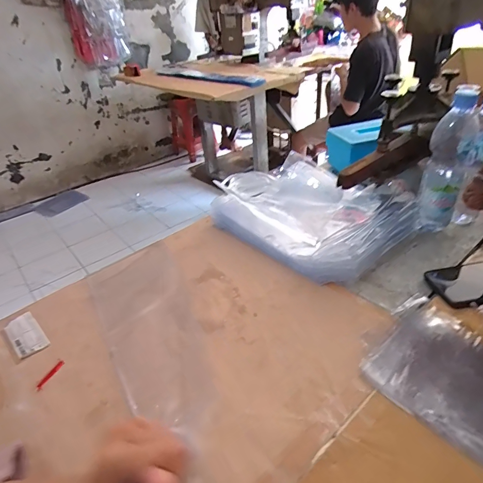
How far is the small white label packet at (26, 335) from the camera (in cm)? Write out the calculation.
Edge pixels: (16, 317), (35, 353)
True size ≈ 6.0 cm
Size in pixels = √((35 − 16)² + (353 − 317)²) = 41 px
Focal length ≈ 350 px
Distance from the camera = focal length × true size / size in pixels = 350 × 6.0 / 41 = 51.2 cm
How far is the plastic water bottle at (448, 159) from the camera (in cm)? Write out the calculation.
Edge pixels: (469, 87), (425, 230)
True size ≈ 25.7 cm
Size in pixels = √((469 − 425)² + (230 − 87)²) = 150 px
Distance from the camera = focal length × true size / size in pixels = 350 × 25.7 / 150 = 60.0 cm
